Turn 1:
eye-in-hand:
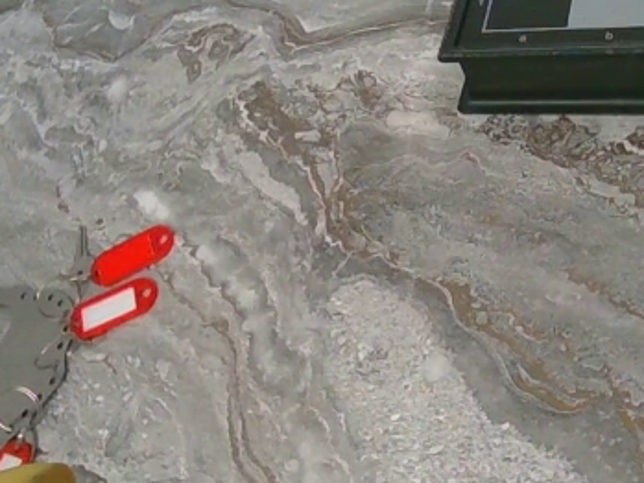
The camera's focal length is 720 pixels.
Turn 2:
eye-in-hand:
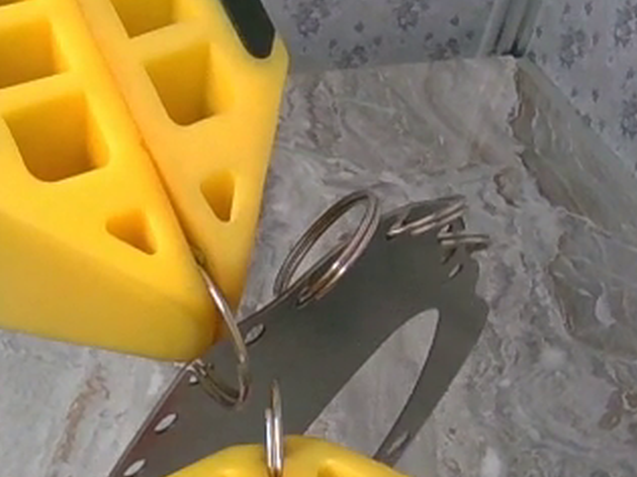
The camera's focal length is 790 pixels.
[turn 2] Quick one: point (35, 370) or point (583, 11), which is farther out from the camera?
Probably point (583, 11).
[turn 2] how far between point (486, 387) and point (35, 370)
Close to 308mm.
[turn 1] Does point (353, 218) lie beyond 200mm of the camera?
Yes.
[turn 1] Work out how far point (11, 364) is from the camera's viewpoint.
405mm from the camera.
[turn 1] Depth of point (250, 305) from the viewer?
Around 362mm.
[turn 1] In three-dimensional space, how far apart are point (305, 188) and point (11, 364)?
About 179mm, straight-line.
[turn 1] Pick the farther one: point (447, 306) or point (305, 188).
Looks like point (305, 188).
